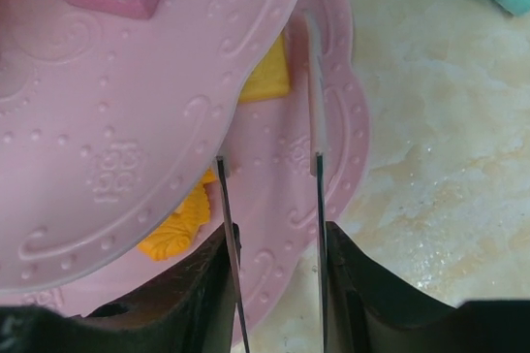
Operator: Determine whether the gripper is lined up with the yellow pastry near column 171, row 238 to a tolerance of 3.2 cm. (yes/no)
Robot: No.
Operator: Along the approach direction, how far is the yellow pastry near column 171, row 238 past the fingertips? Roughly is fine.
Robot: 0.02 m.
